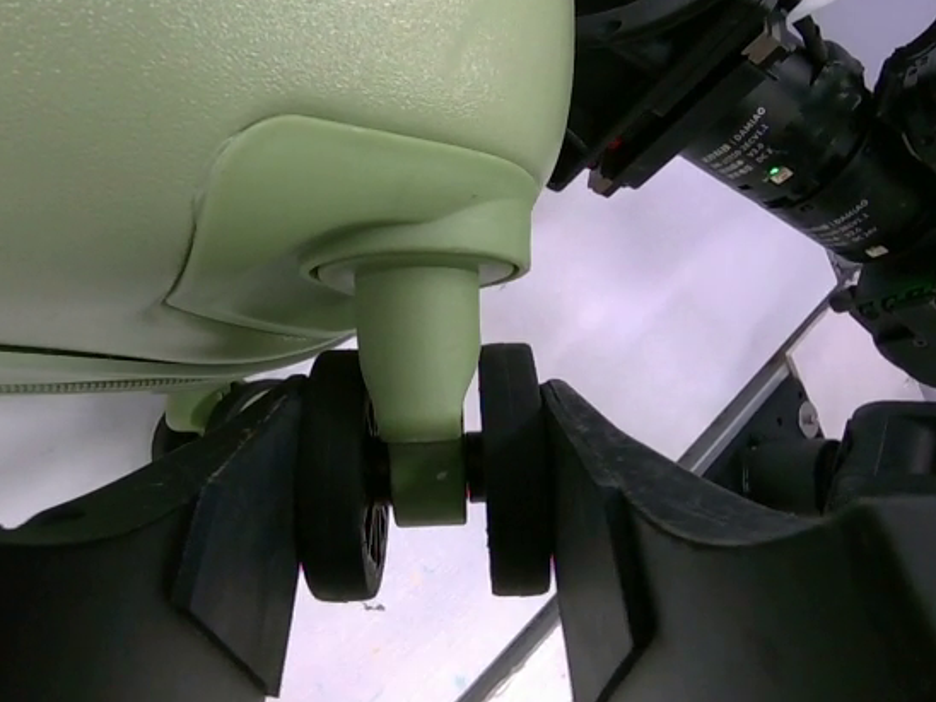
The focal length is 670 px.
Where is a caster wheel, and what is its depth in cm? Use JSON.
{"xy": [342, 523], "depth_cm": 11.8}
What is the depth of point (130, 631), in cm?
6.4
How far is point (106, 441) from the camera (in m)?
0.27
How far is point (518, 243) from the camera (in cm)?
11.9
